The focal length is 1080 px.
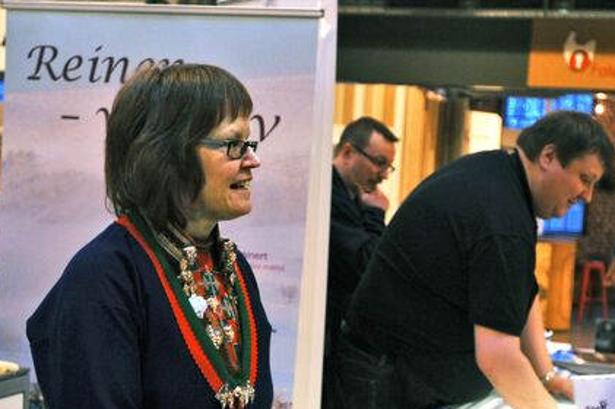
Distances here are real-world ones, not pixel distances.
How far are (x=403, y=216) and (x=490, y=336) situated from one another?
0.59 m

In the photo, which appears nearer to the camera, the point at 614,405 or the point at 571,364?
the point at 614,405

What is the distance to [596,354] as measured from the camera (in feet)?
15.8

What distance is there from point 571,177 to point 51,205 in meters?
1.83

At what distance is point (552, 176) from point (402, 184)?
817 cm

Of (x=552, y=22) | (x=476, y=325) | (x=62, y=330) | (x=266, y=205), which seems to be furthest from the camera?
(x=552, y=22)

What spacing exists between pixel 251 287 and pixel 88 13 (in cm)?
210

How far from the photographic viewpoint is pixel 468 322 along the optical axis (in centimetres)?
323

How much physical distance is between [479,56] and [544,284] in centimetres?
494

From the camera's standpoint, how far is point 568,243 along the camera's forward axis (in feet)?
44.3

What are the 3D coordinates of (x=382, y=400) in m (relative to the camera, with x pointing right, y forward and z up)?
(0.27, 3.84, -0.71)

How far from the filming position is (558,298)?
1307 centimetres

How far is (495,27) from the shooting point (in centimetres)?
842

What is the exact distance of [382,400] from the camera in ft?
12.6

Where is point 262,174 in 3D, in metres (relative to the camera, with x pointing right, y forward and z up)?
(-0.15, 3.65, 0.10)

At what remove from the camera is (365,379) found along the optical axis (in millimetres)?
3841

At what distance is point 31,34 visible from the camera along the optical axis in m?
3.94

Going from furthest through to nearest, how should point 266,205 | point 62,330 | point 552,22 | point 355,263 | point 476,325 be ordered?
point 552,22
point 355,263
point 266,205
point 476,325
point 62,330

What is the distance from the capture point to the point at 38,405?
12.6 feet

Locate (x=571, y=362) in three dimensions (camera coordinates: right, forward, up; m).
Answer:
(1.00, 4.01, -0.60)

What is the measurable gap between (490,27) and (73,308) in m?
7.11

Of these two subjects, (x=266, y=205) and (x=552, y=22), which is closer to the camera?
(x=266, y=205)

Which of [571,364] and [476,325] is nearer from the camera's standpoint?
[476,325]
